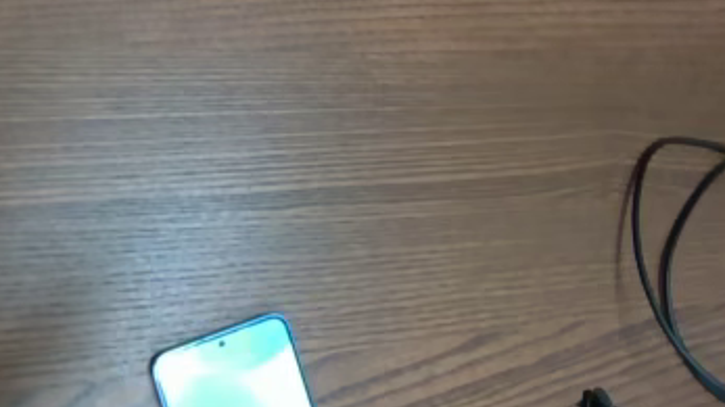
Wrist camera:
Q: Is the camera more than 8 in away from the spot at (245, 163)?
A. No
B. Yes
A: B
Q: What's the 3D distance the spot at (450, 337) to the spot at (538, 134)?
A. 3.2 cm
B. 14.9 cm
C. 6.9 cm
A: B
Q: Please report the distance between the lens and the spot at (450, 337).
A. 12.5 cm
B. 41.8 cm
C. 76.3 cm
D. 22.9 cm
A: B
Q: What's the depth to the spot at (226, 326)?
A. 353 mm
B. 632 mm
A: A
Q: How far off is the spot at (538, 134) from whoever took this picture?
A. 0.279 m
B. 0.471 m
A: B
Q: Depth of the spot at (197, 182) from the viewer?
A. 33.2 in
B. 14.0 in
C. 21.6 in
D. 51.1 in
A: B
